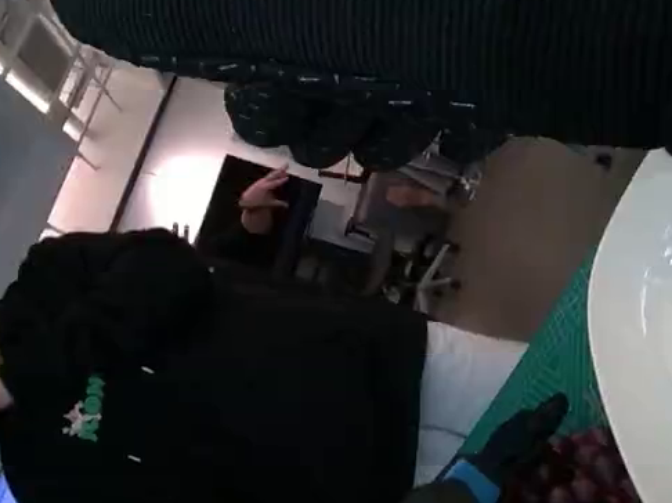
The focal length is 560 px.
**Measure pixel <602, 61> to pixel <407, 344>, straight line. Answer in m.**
0.65 m.

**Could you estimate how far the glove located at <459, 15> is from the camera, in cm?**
7 cm.

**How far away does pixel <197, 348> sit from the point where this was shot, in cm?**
64 cm.

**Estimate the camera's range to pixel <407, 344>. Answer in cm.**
70 cm.

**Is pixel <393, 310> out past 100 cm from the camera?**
Nope.

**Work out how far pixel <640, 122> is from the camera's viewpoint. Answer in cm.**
7 cm.

